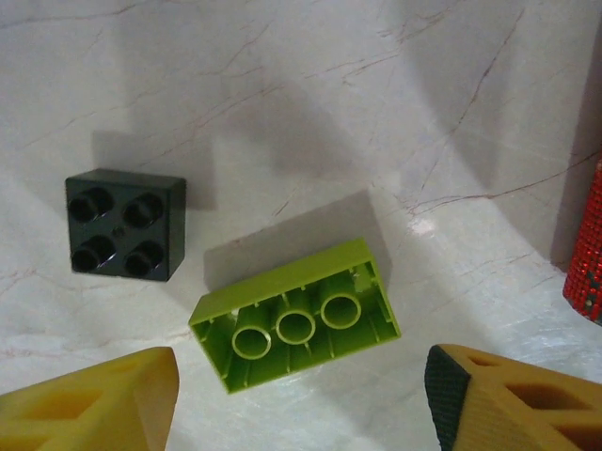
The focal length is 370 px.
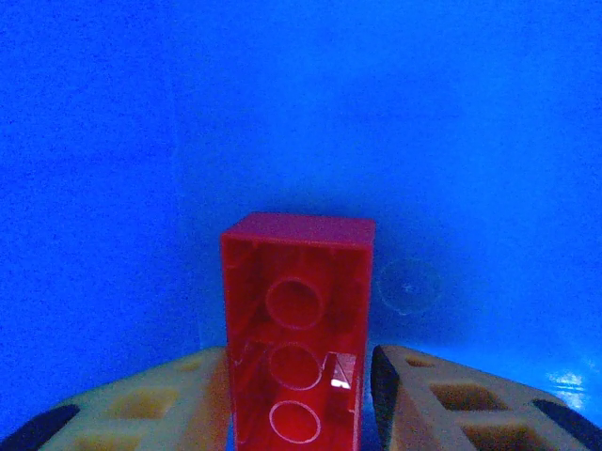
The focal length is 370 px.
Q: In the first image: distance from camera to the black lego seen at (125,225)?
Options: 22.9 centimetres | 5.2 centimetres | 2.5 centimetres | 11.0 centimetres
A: 11.0 centimetres
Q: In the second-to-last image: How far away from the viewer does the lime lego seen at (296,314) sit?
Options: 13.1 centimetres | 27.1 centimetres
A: 13.1 centimetres
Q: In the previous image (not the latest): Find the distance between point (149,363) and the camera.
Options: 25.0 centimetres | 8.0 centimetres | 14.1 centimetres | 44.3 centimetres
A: 8.0 centimetres
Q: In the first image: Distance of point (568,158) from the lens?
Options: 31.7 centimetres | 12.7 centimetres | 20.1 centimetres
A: 12.7 centimetres
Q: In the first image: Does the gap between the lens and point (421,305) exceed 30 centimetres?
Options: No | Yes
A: No
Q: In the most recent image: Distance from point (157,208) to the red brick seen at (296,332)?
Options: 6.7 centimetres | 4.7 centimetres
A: 4.7 centimetres
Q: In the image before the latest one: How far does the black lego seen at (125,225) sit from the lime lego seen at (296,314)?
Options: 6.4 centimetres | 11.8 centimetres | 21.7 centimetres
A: 6.4 centimetres
